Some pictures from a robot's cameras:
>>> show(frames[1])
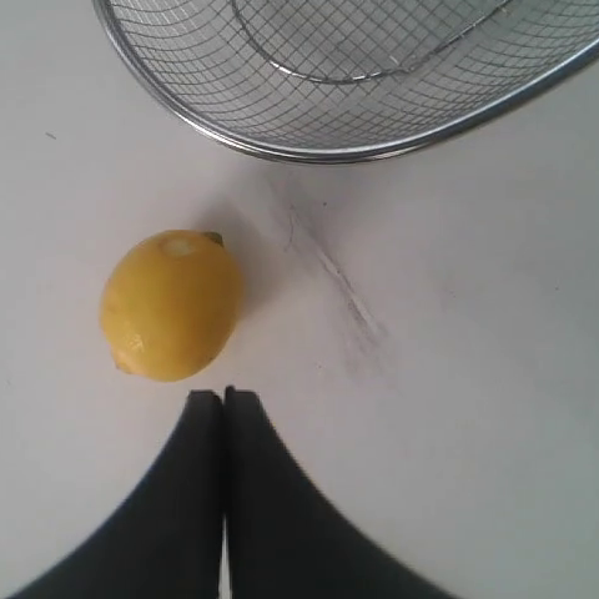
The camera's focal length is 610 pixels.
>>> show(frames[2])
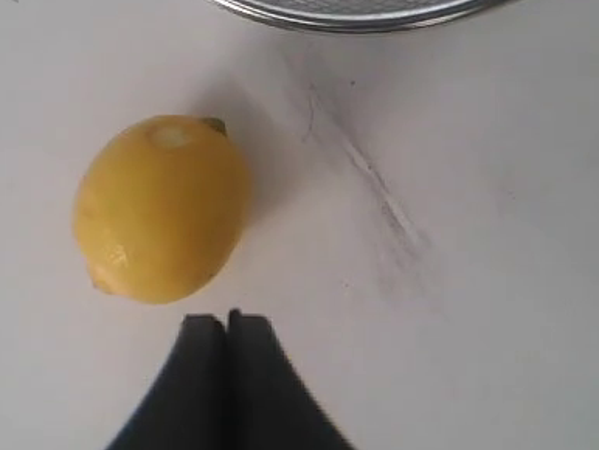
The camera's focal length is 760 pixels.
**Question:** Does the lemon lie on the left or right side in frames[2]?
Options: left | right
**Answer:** left

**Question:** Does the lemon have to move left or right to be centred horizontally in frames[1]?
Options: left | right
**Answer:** right

